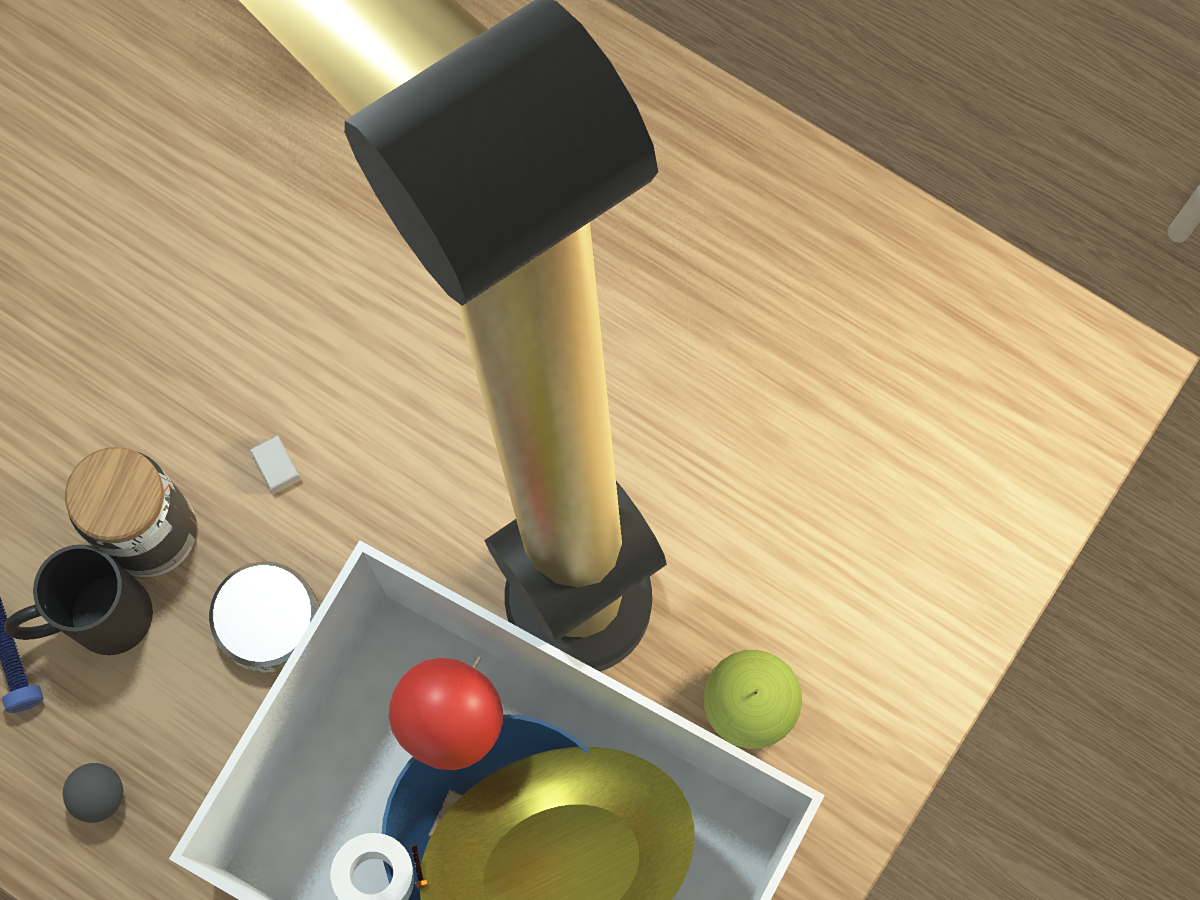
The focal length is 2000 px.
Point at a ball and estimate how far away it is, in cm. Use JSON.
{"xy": [93, 792], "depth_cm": 153.3}
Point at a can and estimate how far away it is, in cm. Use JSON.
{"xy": [261, 615], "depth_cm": 157.9}
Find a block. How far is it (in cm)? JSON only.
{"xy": [275, 464], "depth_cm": 162.9}
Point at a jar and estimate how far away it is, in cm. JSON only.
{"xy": [130, 511], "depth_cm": 150.5}
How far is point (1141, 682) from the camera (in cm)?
243.5
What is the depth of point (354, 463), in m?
1.648
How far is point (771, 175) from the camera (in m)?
1.715
